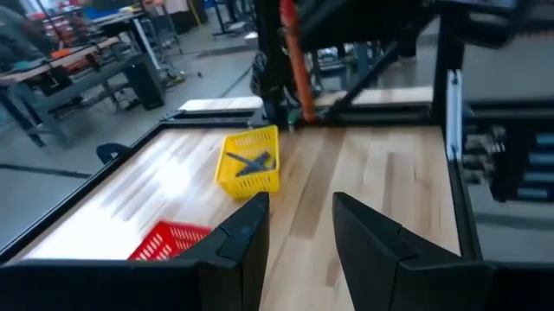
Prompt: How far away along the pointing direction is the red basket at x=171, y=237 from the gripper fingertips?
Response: Roughly 264 millimeters.

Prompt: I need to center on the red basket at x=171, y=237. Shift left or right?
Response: Left, that's it.

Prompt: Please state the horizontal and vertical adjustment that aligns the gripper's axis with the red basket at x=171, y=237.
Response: It's 175 millimeters to the left and 205 millimeters down.

